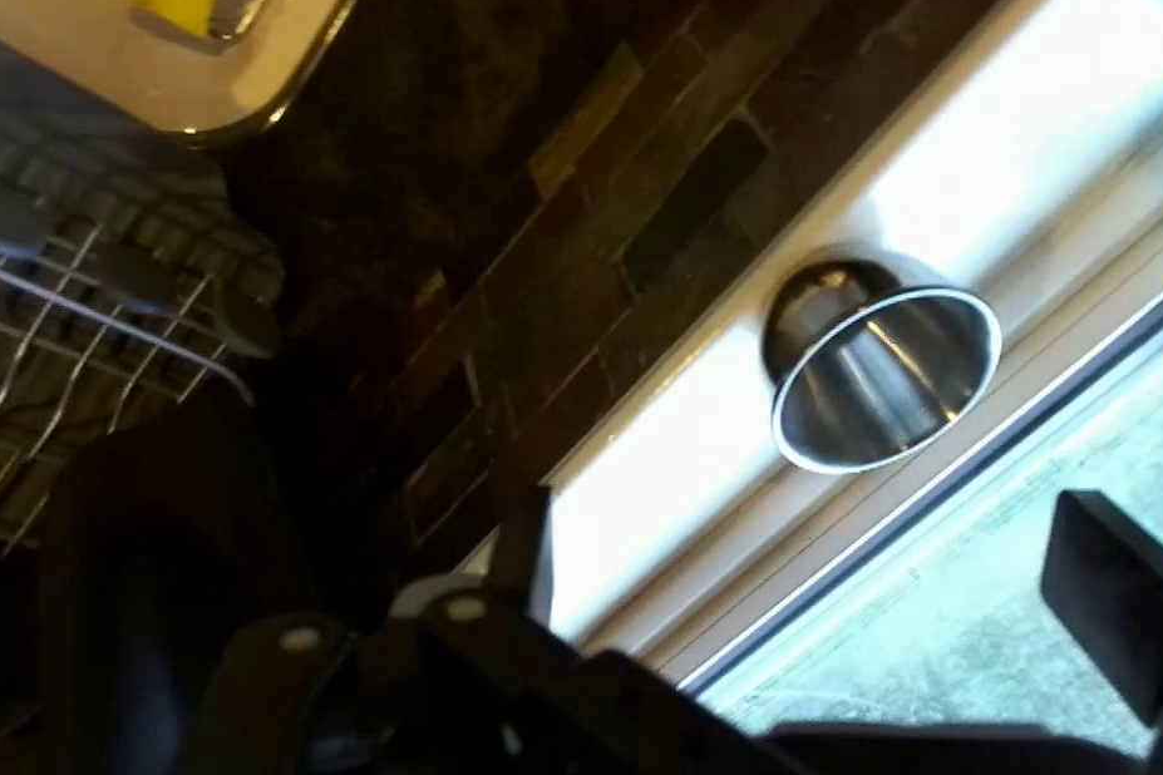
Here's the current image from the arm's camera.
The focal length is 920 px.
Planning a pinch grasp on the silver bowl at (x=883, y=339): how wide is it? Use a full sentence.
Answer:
Side to side, the width of the silver bowl at (x=883, y=339) is about 0.086 m.
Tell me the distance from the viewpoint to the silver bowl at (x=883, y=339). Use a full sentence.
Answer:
The z-distance from the camera to the silver bowl at (x=883, y=339) is 0.376 m.
